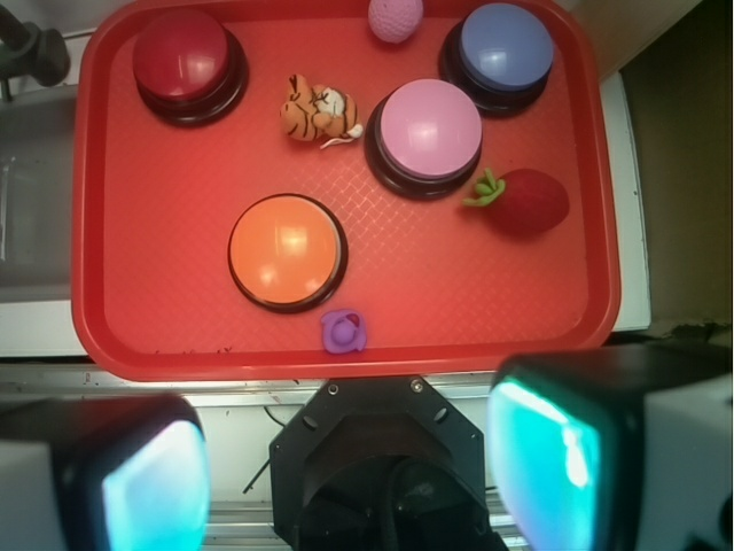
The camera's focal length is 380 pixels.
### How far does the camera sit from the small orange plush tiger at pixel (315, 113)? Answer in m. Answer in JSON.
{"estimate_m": 0.265}

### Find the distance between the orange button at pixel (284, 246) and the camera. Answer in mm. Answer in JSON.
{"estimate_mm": 253}

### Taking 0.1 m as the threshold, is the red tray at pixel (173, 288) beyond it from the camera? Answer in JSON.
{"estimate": true}

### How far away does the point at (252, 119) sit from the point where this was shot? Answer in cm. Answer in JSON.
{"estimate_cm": 29.4}

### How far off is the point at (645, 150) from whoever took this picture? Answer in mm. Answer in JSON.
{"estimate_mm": 296}

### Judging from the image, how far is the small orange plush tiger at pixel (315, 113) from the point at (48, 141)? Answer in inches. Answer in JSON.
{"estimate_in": 9.2}

